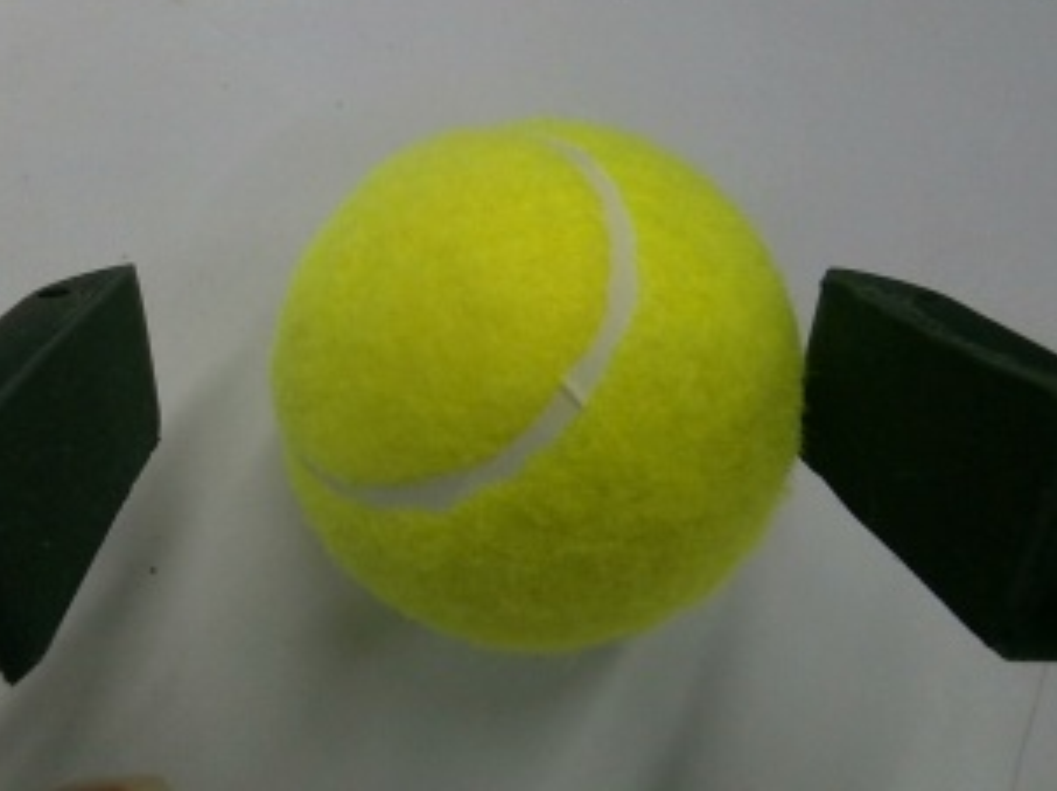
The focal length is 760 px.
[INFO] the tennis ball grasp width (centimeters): 5.7
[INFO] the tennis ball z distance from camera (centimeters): 7.0
